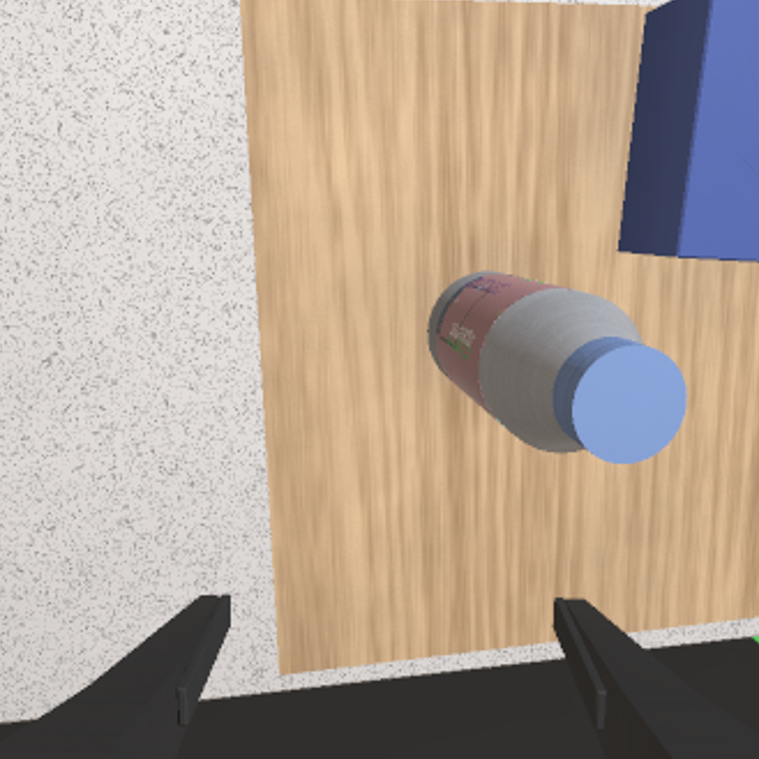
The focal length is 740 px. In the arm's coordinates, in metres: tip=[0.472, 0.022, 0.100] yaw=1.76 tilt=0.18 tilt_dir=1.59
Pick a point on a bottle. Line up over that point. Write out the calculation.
Bottle: at (557, 367)
Where the gripper would land: (332, 429)
Offset right in the image ≈ 0.049 m
Offset up in the image ≈ 0.045 m
Image right, in the arm's axes = (cos(yaw), sin(yaw)) = (cos(1.76), sin(1.76)) = (-0.188, 0.982)
Image up, in the arm's axes = (-sin(yaw), cos(yaw)) = (-0.982, -0.188)
Move = offset right × image right + offset up × image up = 0.049 × (-0.188, 0.982) + 0.045 × (-0.982, -0.188) = (-0.053, 0.040) m
Goal = tip + move = (0.472, 0.022) + (-0.053, 0.040) = (0.419, 0.062) m
Length of the move = √((-0.053)² + 0.040²) = 0.066 m
Lined up already (within 0.02 m)? 0.066 ≥ 0.02, so no
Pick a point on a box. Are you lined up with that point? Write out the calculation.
Box: at (737, 123)
Where the gripper would land: (332, 429)
Offset right in the image ≈ 0.134 m
Offset up in the image ≈ 0.115 m
Image right, in the arm's axes = (cos(yaw), sin(yaw)) = (cos(1.76), sin(1.76)) = (-0.188, 0.982)
Image up, in the arm's axes = (-sin(yaw), cos(yaw)) = (-0.982, -0.188)
Move = offset right × image right + offset up × image up = 0.134 × (-0.188, 0.982) + 0.115 × (-0.982, -0.188) = (-0.138, 0.110) m
Goal = tip + move = (0.472, 0.022) + (-0.138, 0.110) = (0.334, 0.132) m
Length of the move = √((-0.138)² + 0.110²) = 0.176 m
Lined up (within 0.02 m)? 0.176 ≥ 0.02, so no
